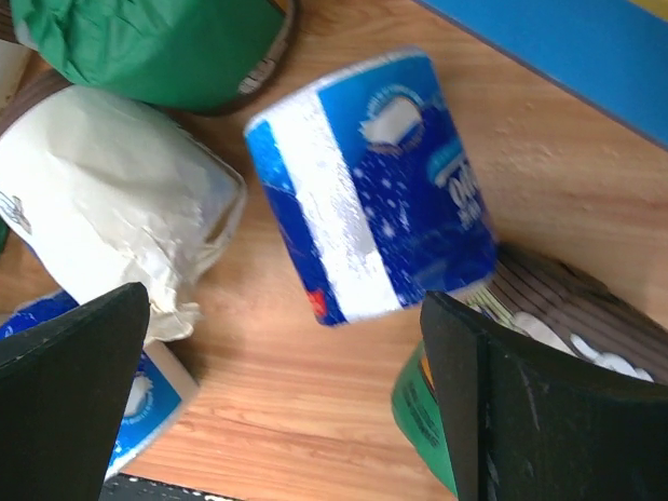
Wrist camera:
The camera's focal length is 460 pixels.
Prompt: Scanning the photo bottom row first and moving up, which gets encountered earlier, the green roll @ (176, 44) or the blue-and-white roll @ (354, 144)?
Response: the blue-and-white roll

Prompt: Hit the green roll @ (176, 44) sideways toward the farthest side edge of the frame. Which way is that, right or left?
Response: right

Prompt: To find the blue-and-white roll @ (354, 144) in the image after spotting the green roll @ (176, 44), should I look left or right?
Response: right

